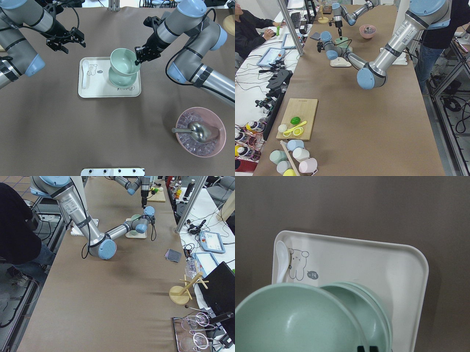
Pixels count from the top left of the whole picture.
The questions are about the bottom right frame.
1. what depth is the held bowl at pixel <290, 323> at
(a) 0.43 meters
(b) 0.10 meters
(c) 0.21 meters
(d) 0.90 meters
c
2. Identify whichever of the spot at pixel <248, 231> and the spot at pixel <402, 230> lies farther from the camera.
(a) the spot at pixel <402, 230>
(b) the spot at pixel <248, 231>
b
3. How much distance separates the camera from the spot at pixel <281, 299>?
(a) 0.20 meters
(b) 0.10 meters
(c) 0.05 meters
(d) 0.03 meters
a
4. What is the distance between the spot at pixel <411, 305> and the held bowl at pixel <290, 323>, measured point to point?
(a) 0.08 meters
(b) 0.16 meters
b
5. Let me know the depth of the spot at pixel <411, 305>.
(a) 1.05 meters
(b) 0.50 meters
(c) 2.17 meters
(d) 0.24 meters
d
